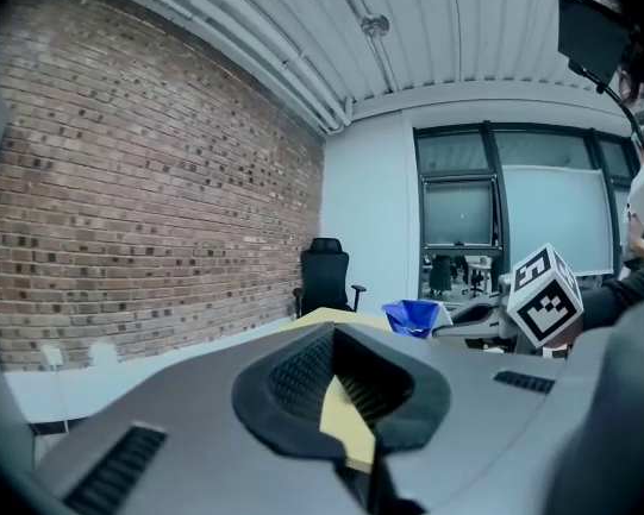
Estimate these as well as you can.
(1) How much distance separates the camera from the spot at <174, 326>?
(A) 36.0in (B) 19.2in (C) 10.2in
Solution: (A) 36.0in
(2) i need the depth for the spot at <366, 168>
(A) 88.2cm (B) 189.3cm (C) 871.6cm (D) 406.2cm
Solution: (B) 189.3cm
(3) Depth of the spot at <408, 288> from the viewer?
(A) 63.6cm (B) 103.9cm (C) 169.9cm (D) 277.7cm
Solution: (C) 169.9cm
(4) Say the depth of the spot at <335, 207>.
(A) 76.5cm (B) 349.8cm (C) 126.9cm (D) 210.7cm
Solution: (D) 210.7cm
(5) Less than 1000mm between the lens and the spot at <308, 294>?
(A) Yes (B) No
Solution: (B) No
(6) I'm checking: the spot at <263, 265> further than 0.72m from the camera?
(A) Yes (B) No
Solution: (A) Yes
